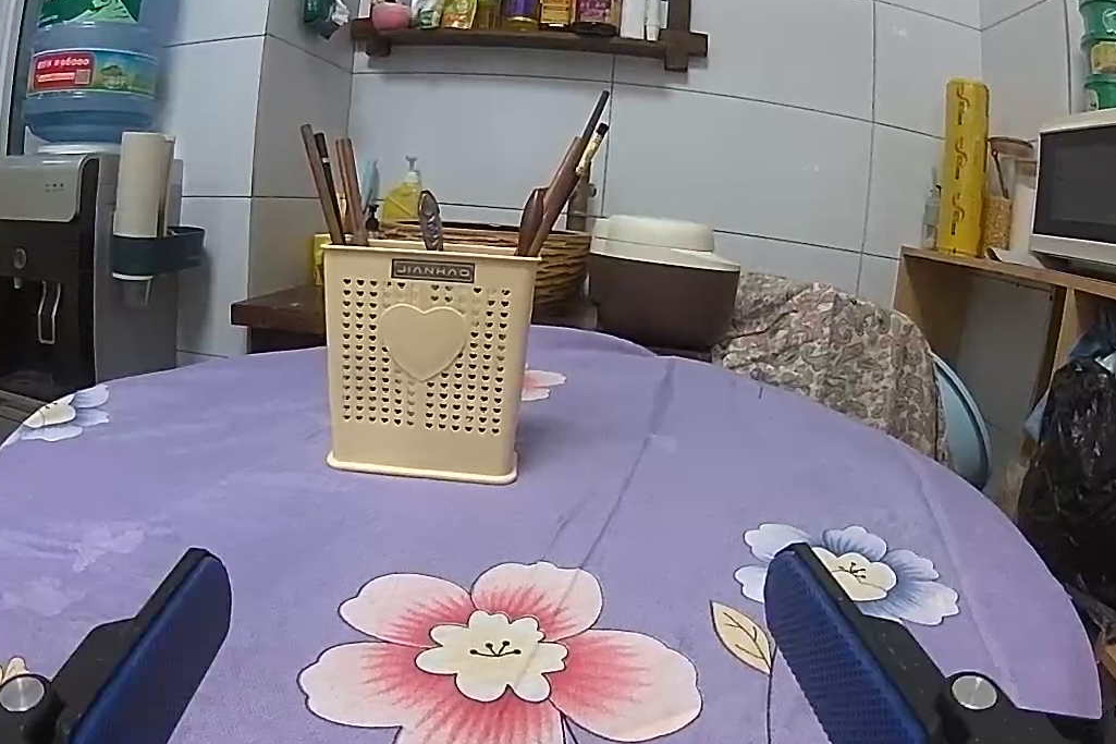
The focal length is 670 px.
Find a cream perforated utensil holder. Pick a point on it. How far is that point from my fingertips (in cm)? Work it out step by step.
Where the fingertips would meet: at (501, 544), depth ≈ 12.9 cm
Cream perforated utensil holder: at (427, 331), depth ≈ 42.8 cm
Ahead = object depth - fingertip depth = 42.8 - 12.9 = 29.9 cm
Right of the fingertips ≈ -4.5 cm
Down from the fingertips ≈ -5.4 cm
Total distance = sqrt(ahead^2 + right^2 + down^2) = sqrt(29.9^2 + (-4.5)^2 + (-5.4)^2) = 30.7 cm
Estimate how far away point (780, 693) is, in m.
0.247
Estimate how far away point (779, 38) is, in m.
1.249
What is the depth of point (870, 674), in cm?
7.3
